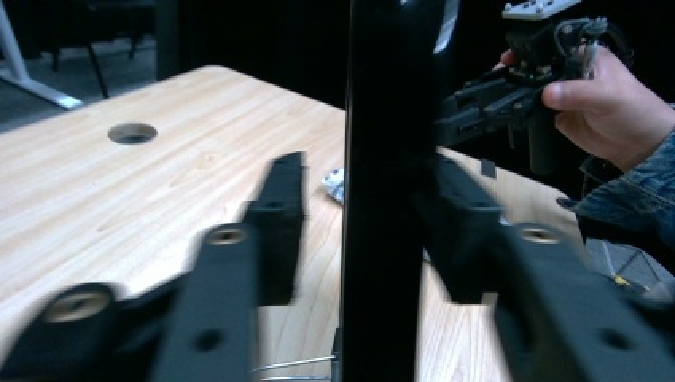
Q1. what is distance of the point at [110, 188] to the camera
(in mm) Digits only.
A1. 318

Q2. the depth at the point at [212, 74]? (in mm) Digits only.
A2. 570

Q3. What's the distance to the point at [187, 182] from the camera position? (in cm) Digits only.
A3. 34.5

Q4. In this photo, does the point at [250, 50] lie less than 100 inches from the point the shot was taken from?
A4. Yes.

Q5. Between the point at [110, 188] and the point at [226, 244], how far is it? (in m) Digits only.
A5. 0.309

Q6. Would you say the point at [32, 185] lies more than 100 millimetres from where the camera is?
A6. Yes.

